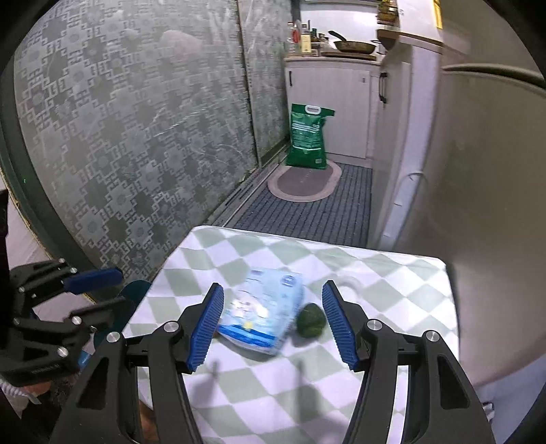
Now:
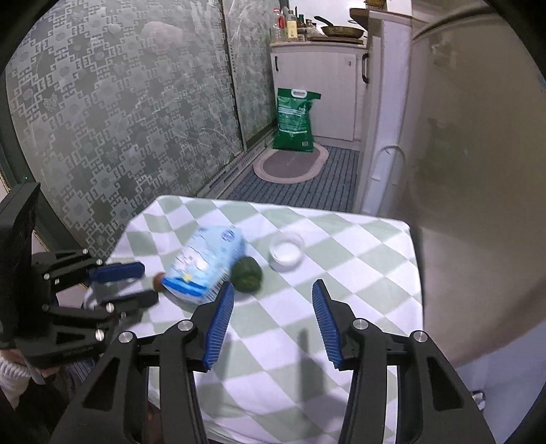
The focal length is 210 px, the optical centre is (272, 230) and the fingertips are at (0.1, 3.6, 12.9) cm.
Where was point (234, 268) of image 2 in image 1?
[300, 316]
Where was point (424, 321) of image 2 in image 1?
[460, 352]
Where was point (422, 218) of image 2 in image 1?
[456, 256]
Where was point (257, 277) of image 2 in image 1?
[323, 323]
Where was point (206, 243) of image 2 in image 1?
[264, 287]
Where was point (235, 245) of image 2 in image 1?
[297, 291]
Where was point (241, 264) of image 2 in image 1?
[308, 312]
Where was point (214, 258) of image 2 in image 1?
[275, 305]
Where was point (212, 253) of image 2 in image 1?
[272, 299]
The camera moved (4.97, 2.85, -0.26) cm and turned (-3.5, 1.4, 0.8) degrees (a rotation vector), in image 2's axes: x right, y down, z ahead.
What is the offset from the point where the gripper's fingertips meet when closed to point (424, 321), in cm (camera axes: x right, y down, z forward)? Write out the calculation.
Same point in image 1: (460, 352)
Lens distortion: too large to triangulate
Estimated depth ≈ 11.7 cm
Right of the camera ≈ 11.6 cm
Down from the camera ≈ 7.0 cm
From the fingertips = (right, down, depth) - fingertips = (11.6, 7.0, 11.7) - (0.1, 3.6, 12.9) = (11.5, 3.4, -1.2) cm
Between the fingers? no
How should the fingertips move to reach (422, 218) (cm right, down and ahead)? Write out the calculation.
Same point in image 1: (456, 256)
Lens distortion: too large to triangulate
Estimated depth ≈ 17.9 cm
Right of the camera ≈ 15.8 cm
Down from the camera ≈ -1.2 cm
From the fingertips = (right, down, depth) - fingertips = (15.8, -1.2, 17.9) - (0.1, 3.6, 12.9) = (15.7, -4.8, 5.0) cm
Between the fingers? no
